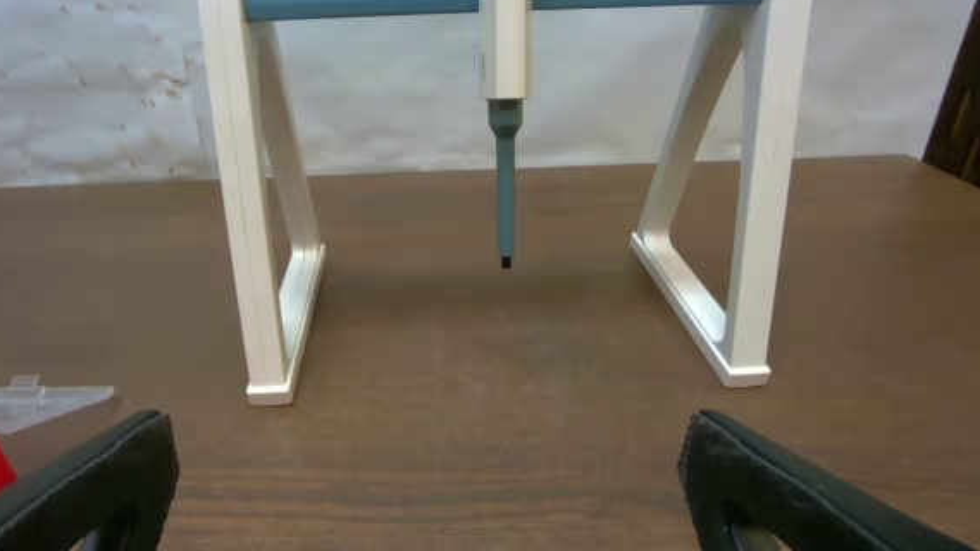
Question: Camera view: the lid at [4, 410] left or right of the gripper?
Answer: Left.

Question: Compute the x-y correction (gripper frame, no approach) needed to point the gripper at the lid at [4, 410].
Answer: 25.5 cm to the left; 16.9 cm down.

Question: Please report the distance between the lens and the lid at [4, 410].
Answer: 33.3 cm.

